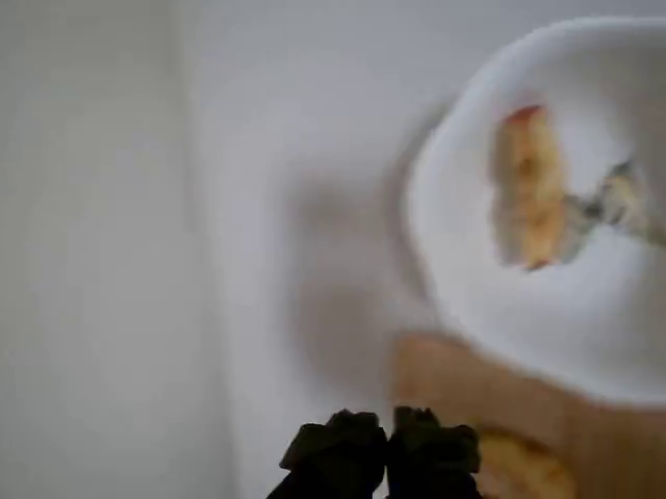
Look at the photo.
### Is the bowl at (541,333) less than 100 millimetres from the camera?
No.

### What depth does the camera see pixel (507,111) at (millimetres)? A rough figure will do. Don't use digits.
One hundred sixty-six millimetres.

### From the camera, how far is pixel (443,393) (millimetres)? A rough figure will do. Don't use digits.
Two hundred seventeen millimetres.

